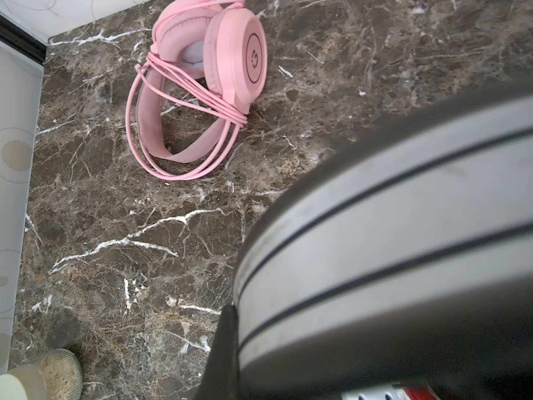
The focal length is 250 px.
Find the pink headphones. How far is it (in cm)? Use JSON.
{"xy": [208, 39], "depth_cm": 26.7}
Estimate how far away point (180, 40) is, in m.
0.295
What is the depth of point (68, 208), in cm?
41.1
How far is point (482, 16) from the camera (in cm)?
28.2
